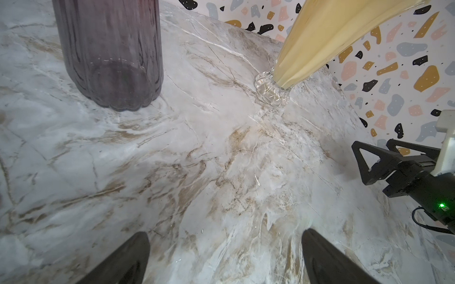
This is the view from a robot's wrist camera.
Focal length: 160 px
hmm, the creamy yellow vase... left of my hand or right? Answer: Right.
Tell me how much farther the gripper must advance to line up with the creamy yellow vase. I need it in meters. Answer: 0.211 metres.
Which vertical way does the arm shift, in its camera's picture, to aim straight at the creamy yellow vase? Answer: Up.
